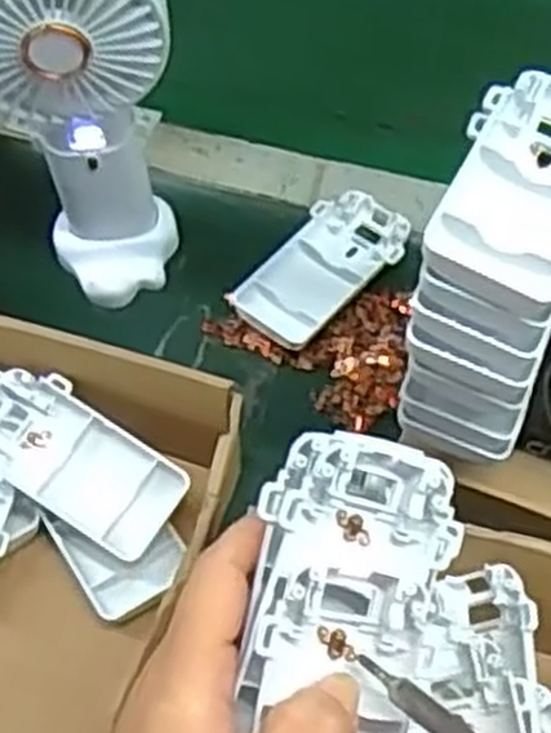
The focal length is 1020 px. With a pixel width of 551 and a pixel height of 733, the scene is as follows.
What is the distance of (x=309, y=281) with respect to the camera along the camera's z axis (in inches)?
20.15

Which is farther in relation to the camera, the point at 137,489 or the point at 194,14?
the point at 194,14

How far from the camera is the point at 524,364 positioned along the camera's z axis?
341 millimetres

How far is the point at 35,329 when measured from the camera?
43.5cm

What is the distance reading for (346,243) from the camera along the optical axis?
523mm

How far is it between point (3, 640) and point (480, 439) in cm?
21.9

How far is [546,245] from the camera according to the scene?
325 mm

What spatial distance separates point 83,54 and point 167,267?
5.46 inches

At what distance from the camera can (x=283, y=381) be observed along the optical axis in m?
0.493

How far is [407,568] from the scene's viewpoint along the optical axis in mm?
302

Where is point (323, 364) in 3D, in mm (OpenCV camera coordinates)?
(23, -1, 495)

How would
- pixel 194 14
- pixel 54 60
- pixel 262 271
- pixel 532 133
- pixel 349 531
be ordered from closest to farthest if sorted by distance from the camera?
pixel 349 531 < pixel 532 133 < pixel 54 60 < pixel 262 271 < pixel 194 14

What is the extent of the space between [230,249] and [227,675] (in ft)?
0.962

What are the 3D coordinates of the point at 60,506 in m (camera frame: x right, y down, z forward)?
(-0.091, 0.059, 0.429)

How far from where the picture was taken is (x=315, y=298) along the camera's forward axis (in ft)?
1.672

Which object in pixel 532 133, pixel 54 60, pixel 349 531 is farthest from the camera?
pixel 54 60

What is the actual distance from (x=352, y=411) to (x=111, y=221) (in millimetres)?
153

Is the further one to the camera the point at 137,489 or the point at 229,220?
the point at 229,220

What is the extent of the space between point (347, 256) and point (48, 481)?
7.51 inches

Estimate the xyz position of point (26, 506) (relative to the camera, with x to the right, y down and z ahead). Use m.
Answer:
(-0.108, 0.061, 0.437)

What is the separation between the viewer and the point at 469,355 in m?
0.345

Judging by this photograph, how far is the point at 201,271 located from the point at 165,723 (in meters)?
0.300

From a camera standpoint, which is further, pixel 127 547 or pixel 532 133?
pixel 127 547
